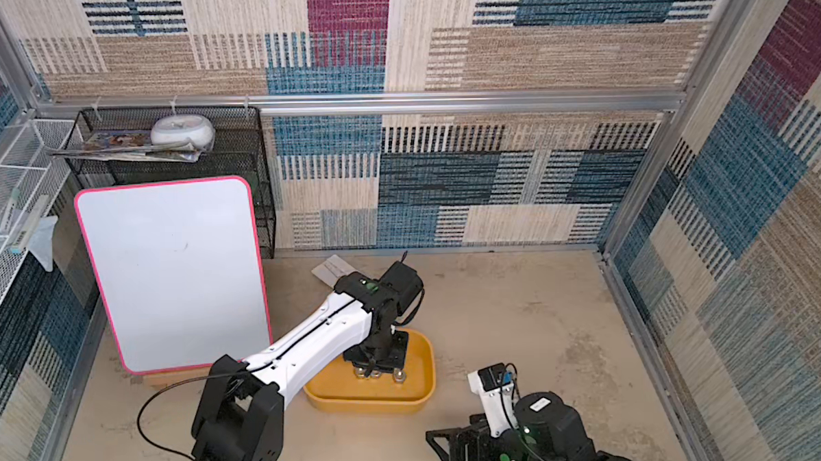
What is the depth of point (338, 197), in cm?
115.4
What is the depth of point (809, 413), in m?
0.74
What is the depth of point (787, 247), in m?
0.77
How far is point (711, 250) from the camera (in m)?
0.93
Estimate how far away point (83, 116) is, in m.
0.94
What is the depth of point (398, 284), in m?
0.77
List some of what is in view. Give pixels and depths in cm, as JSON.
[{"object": "black wire shelf rack", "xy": [240, 130], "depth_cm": 97.1}, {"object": "magazine on shelf", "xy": [119, 144], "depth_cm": 93.4}, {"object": "clear packet with card", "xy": [329, 272], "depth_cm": 118.0}]
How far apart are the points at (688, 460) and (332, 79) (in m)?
0.93
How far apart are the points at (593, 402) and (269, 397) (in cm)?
70.7
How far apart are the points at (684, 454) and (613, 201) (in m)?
0.56
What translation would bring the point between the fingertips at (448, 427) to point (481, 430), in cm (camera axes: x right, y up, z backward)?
2.3, 2.1, 10.1
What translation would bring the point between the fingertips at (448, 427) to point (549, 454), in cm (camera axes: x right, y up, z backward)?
7.8, 1.5, 19.0
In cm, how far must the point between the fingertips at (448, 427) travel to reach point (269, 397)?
35.2
